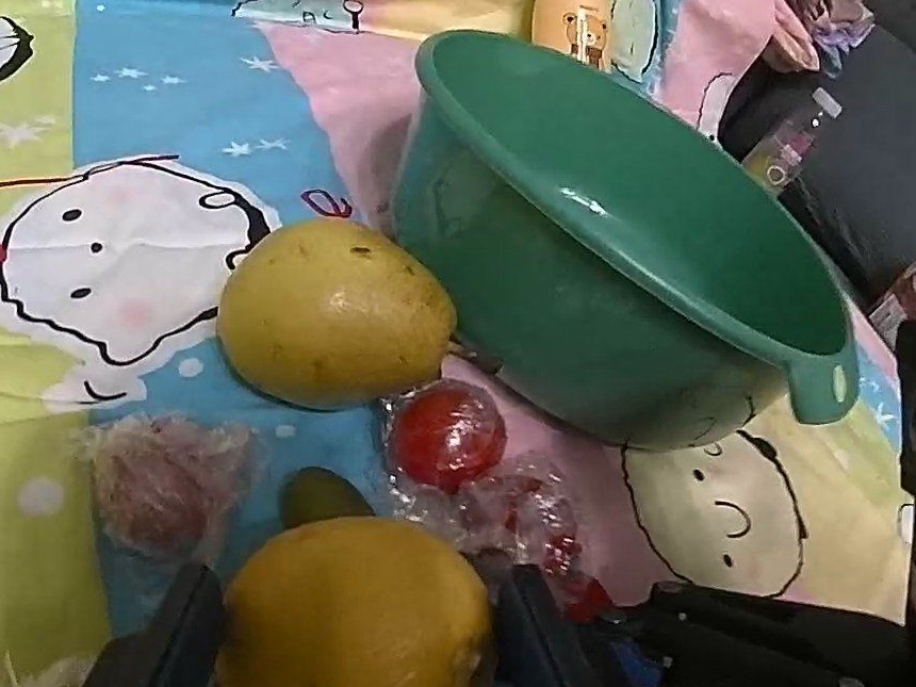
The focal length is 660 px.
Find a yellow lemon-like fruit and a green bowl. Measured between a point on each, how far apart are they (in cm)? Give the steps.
Yellow lemon-like fruit: at (329, 317), depth ≈ 16.5 cm
Green bowl: at (632, 279), depth ≈ 16.0 cm
Offset in the image plane ≈ 8.0 cm
Depth offset = 16.5 - 16.0 = 0.5 cm
Total distance = √(offset in the image plane² + depth offset²) = √(8.0² + 0.5²) = 8.0 cm
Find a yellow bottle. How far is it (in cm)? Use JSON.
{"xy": [572, 20], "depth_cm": 44.0}
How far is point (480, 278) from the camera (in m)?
0.192
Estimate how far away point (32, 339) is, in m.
0.176
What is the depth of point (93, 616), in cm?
13.7
